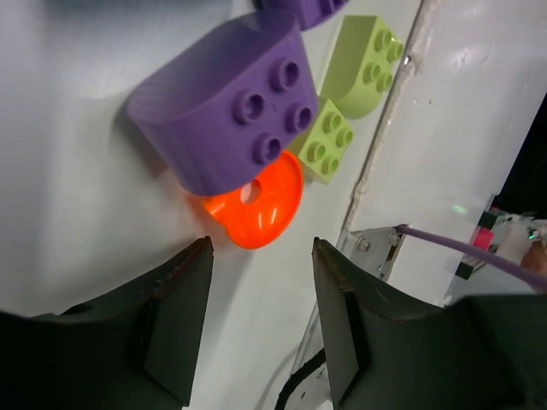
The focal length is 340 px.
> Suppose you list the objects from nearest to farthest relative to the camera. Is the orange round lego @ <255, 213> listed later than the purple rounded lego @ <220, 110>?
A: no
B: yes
B
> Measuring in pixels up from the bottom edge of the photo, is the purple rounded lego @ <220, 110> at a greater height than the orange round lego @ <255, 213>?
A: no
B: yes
B
